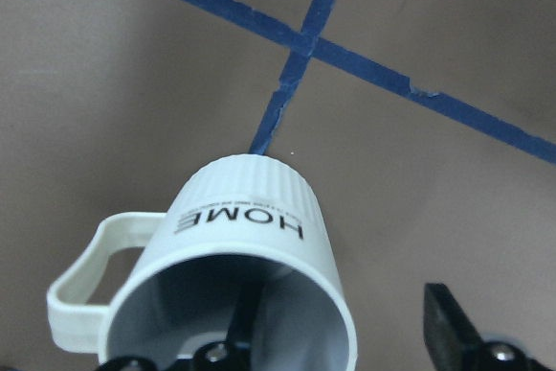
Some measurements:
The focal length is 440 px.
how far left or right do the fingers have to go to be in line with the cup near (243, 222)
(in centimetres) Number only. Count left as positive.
3.4
